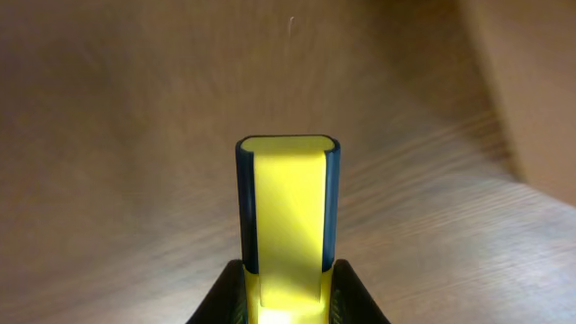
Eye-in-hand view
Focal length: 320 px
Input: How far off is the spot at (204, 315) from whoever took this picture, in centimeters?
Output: The camera is 6.3 centimeters from the spot at (204, 315).
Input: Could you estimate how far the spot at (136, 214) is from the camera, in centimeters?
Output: Around 21.6 centimeters.
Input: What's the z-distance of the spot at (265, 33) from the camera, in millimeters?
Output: That's 187 millimeters.
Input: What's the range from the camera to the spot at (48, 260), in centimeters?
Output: 22.8 centimeters or so.
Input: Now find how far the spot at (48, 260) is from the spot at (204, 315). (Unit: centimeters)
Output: Close to 23.0 centimeters.
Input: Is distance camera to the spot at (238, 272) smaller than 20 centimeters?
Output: Yes.
